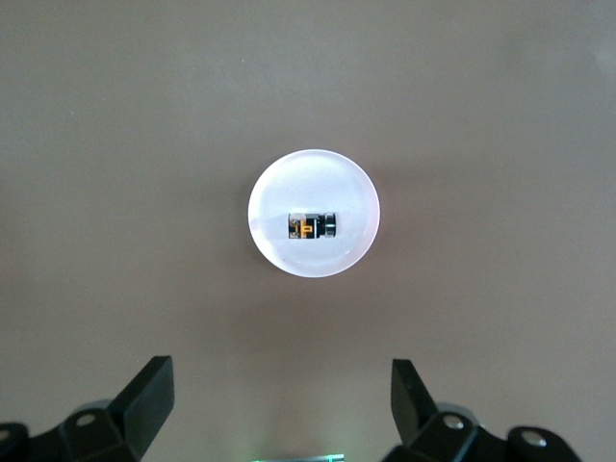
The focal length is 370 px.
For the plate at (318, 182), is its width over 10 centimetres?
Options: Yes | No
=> Yes
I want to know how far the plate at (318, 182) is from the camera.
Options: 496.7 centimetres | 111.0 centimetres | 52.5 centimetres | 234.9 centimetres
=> 52.5 centimetres
